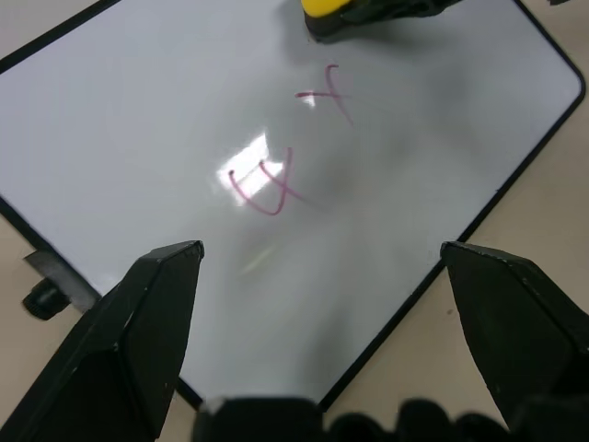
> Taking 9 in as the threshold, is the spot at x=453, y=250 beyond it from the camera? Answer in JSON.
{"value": false}
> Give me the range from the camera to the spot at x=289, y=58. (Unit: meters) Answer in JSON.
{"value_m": 0.198}
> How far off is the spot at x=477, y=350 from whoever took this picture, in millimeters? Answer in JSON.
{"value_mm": 86}
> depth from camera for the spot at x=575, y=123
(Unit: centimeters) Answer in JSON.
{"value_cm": 24.2}
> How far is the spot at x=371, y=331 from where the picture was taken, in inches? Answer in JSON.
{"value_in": 7.3}
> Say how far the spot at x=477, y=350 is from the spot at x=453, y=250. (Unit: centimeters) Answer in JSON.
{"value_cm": 2.7}
